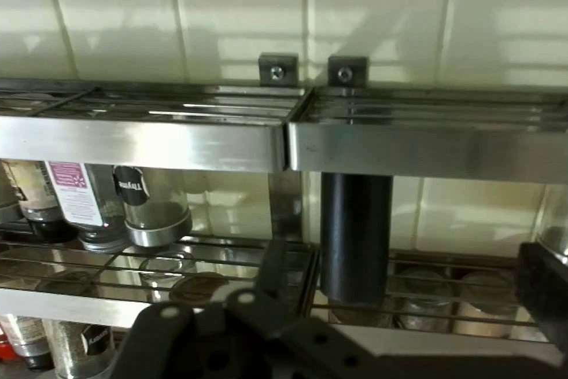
Q: When the wrist drifts right in the image from above the labelled bottle located at (91, 204), is it going away from or toward the black cylinder located at (356, 194)?
A: Toward.
Q: If the gripper drifted off the labelled bottle located at (91, 204) and ended up over the black cylinder located at (356, 194), which way did it drift, left or right?
A: Right.
